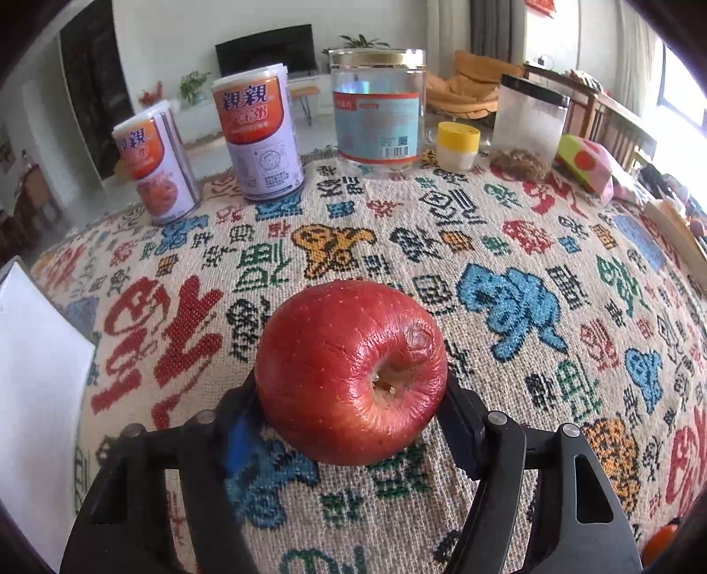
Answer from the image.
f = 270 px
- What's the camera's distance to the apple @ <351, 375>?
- 71 millimetres.
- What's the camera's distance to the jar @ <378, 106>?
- 190 millimetres.
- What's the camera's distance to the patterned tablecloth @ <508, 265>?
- 167 millimetres.
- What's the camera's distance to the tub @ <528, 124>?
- 209 millimetres.
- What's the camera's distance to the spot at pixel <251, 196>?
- 227 millimetres.
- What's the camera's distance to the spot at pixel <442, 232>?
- 191 millimetres.
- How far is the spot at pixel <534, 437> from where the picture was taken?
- 65 millimetres.
